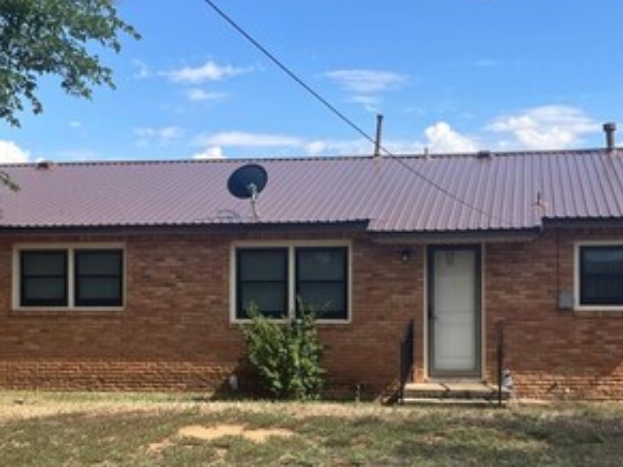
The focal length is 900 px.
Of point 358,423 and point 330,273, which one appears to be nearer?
point 358,423

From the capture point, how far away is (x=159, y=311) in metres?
14.3

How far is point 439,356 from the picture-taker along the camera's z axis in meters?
13.7

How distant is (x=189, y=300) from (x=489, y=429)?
598cm

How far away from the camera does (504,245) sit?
13477mm

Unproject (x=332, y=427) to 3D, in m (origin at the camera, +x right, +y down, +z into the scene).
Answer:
(0.24, 2.18, 9.99)

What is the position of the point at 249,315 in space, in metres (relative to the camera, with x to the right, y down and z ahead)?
(-0.97, 1.30, 14.06)

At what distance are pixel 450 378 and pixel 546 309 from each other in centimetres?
178

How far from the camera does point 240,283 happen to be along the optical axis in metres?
14.3

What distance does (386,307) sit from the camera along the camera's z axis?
45.0 ft

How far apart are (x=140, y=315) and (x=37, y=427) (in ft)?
14.2

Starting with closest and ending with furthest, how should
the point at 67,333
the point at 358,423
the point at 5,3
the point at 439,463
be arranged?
1. the point at 439,463
2. the point at 358,423
3. the point at 5,3
4. the point at 67,333

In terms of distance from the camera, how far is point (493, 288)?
44.2 feet

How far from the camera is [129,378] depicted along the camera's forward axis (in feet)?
47.0

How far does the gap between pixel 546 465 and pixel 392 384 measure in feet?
19.4

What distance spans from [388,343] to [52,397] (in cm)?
523

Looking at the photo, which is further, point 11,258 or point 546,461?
point 11,258

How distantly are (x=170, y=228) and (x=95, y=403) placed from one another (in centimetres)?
300

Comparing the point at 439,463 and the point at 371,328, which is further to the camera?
the point at 371,328

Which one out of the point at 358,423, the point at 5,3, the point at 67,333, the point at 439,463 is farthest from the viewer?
the point at 67,333

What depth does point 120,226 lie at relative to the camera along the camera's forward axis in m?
14.3

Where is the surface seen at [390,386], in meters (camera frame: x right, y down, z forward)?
(1.21, 2.34, 13.56)

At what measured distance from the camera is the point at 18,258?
14845mm
